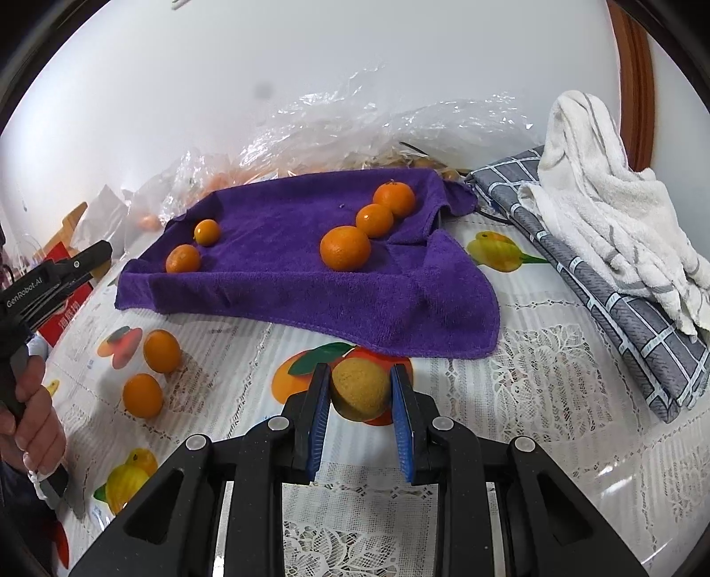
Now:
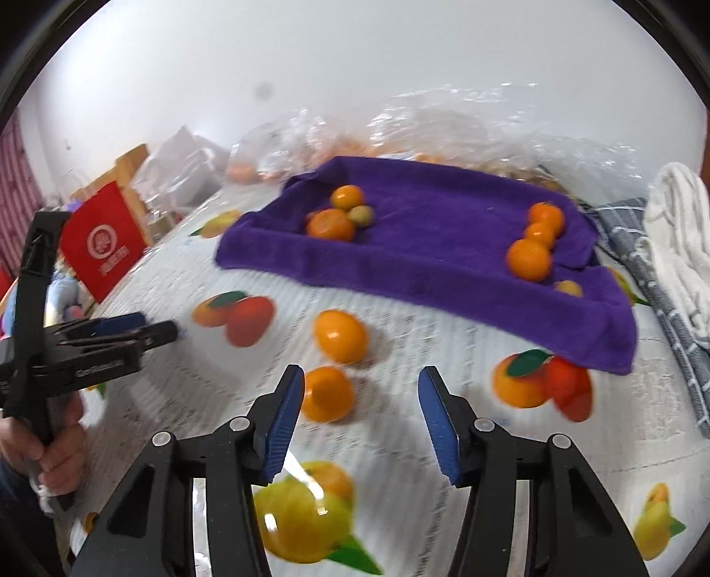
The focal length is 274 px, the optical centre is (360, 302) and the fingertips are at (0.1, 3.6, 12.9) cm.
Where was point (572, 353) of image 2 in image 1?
[376, 341]
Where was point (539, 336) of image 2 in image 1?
[343, 327]
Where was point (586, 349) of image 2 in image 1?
[391, 334]
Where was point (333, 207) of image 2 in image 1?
[188, 242]
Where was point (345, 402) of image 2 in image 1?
[149, 400]
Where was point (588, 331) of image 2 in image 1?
[387, 312]
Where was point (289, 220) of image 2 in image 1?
[161, 261]
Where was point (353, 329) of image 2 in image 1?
[166, 343]
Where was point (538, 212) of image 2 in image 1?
[379, 194]
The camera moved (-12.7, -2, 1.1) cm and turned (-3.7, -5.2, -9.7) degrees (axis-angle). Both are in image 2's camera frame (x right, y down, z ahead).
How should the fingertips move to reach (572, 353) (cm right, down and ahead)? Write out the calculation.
In image 1: (376, 341)
Lens distortion: too large to triangulate
Depth by eye ≈ 14.8 cm
Right of the camera ≈ 14.9 cm
Down from the camera ≈ 3.6 cm
Offset = (right, down, depth) - fingertips = (14.9, 3.6, 14.8) - (0.1, 3.6, 12.9) = (14.8, 0.0, 1.9) cm
Is that point where the fingertips would close? no
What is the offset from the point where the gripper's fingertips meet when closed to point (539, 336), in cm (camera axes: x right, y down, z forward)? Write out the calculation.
In image 1: (343, 327)
Lens distortion: too large to triangulate
Depth by eye ≈ 16.2 cm
Right of the camera ≈ 12.6 cm
Down from the camera ≈ 2.4 cm
Offset = (right, down, depth) - fingertips = (12.6, 2.4, 16.2) - (0.1, 3.6, 12.9) = (12.5, -1.2, 3.3) cm
Is that point where the fingertips would close? no
